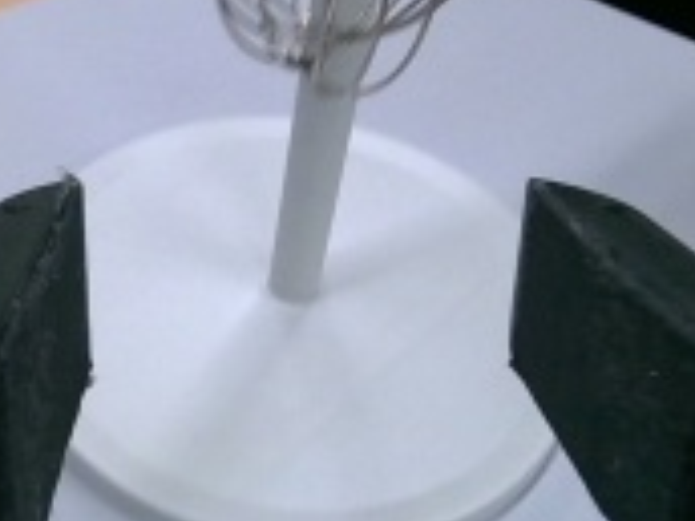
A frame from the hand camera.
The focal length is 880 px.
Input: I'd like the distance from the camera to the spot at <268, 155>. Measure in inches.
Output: 15.4
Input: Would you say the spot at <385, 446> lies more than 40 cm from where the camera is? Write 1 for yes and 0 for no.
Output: 0
